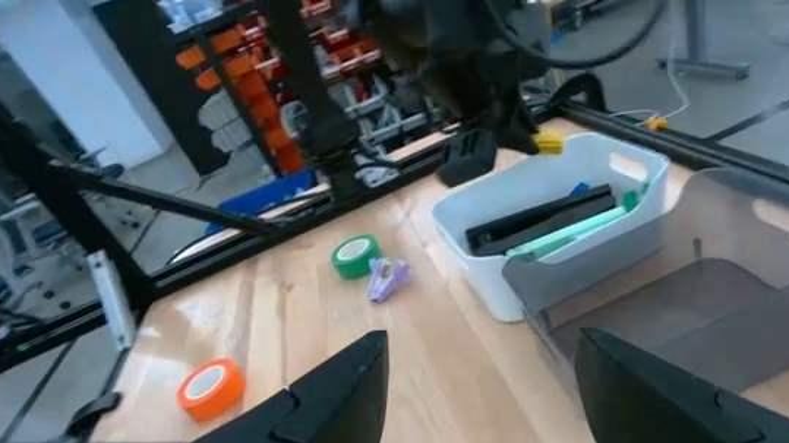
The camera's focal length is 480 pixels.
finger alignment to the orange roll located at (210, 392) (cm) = 23.2 to the left, 22.2 down
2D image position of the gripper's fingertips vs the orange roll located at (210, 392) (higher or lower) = higher
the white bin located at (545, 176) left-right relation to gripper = right
